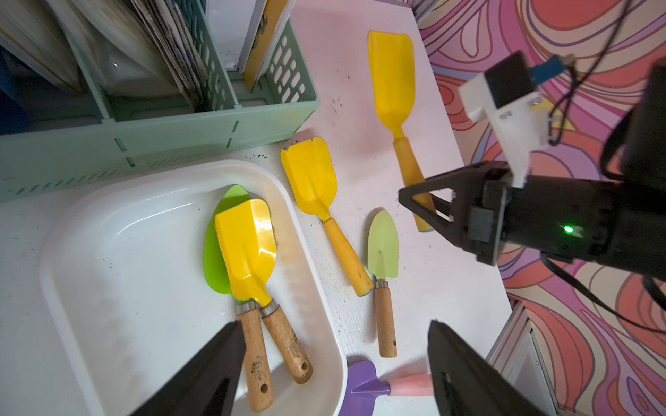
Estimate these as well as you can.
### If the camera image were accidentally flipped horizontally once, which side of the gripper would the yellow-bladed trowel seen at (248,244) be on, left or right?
right

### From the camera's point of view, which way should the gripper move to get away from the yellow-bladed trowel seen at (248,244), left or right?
right

